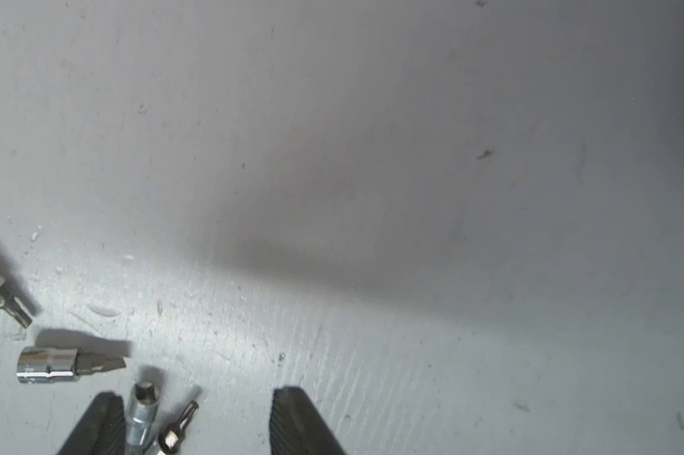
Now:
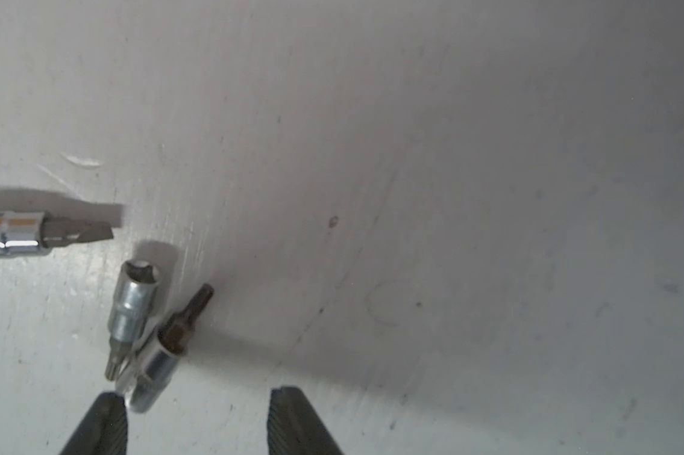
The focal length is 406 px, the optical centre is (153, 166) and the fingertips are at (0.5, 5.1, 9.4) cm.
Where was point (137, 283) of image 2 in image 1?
[143, 402]
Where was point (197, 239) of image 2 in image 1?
[186, 367]
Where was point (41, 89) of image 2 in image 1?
[75, 263]
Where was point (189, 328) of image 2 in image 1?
[181, 433]
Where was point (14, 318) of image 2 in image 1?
[51, 422]
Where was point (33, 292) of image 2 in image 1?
[66, 402]
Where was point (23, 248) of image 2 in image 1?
[62, 377]
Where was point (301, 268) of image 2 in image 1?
[261, 389]
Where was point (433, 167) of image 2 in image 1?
[347, 320]
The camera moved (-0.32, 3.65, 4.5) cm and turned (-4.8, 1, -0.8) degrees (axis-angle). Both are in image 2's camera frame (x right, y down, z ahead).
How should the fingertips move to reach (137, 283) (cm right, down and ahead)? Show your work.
Same point in image 1: (143, 402)
Lens distortion: small, but non-square pixels can throw off triangulation
Depth ≈ 9.8 cm
Right of the camera ≈ -0.4 cm
Down from the camera ≈ 2.6 cm
Offset = (right, down, depth) − fingertips = (-0.4, 2.6, 9.8) − (0.5, 5.1, 9.4) = (-0.9, -2.5, 0.4) cm
Between the fingers? no
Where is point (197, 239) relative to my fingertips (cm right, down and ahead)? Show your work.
Same point in image 1: (186, 367)
Lens distortion: small, but non-square pixels can throw off triangulation
Depth ≈ 10.1 cm
Right of the camera = (x − centre x) × depth / focal length = (197 − 153) × 10.1 / 406 = 1.1 cm
Down from the camera = (y − centre y) × depth / focal length = (239 − 166) × 10.1 / 406 = 1.8 cm
Offset = (right, down, depth) − fingertips = (1.1, 1.8, 10.1) − (0.5, 5.1, 9.4) = (0.6, -3.3, 0.7) cm
Between the fingers? no
